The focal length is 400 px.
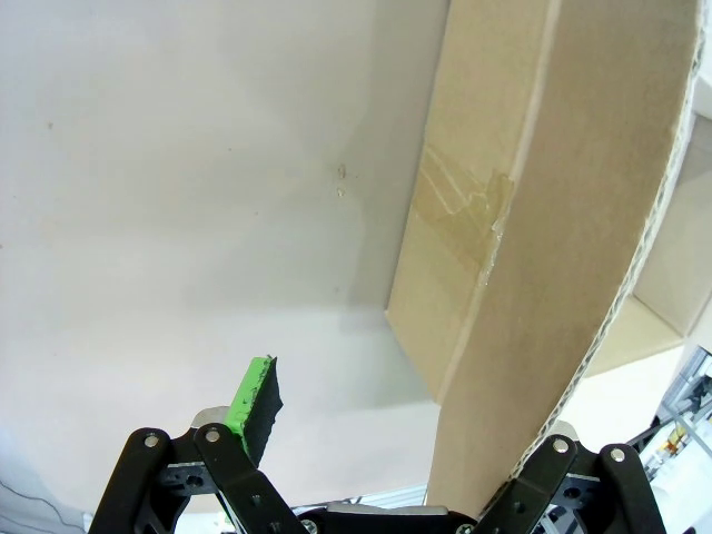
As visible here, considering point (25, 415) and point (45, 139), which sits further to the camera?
point (25, 415)

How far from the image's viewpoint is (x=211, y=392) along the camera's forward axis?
12.54 inches

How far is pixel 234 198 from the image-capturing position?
0.806ft

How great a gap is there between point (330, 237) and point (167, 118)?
0.444 ft

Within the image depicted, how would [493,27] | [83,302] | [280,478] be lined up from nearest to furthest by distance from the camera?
[493,27]
[83,302]
[280,478]

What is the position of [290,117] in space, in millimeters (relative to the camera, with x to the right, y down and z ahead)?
(-40, -94, 230)

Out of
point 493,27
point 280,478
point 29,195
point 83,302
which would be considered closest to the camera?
point 493,27

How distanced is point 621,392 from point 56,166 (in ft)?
1.567

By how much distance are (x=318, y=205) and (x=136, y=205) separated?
0.121 metres

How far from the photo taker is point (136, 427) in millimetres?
315

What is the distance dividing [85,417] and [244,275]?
215 mm

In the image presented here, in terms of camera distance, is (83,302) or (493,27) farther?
(83,302)

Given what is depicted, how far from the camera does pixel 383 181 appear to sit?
0.888 ft

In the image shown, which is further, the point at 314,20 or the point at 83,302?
the point at 83,302

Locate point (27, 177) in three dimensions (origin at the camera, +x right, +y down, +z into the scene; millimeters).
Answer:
(-211, -61, 191)

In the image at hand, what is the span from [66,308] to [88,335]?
0.092 ft

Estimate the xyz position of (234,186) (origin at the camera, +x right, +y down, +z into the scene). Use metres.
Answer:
(-0.078, -0.054, 0.242)

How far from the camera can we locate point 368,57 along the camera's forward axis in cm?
22.4

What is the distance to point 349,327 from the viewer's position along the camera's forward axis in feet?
1.067

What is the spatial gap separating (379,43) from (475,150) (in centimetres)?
9.5

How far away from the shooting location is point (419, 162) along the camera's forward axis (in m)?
0.268

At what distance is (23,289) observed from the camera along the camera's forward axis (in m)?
0.223

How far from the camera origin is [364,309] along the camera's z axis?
0.320m
